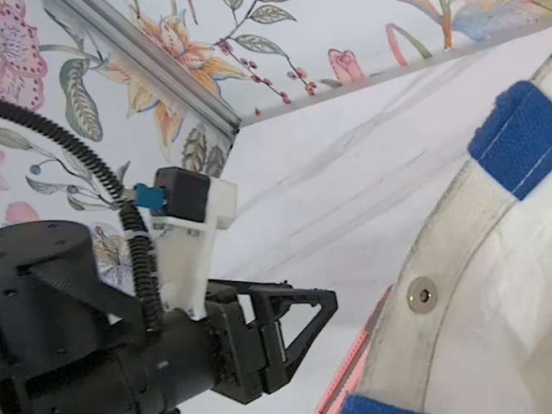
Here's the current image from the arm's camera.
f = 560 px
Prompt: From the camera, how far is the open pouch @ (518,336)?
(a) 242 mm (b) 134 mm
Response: a

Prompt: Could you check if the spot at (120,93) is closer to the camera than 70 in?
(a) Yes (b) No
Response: a

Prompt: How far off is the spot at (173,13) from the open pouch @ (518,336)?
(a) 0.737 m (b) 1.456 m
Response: a

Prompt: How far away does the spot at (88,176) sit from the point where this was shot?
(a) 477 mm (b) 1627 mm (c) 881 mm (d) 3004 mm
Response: c

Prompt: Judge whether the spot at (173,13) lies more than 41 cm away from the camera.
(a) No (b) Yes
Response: b

